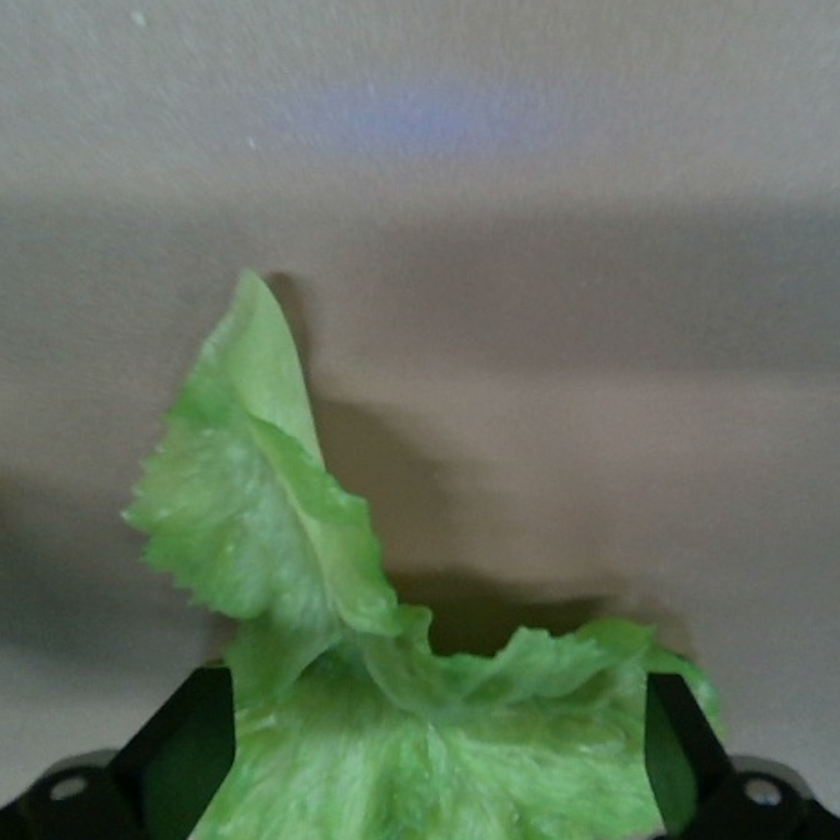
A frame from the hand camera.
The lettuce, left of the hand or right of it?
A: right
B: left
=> B
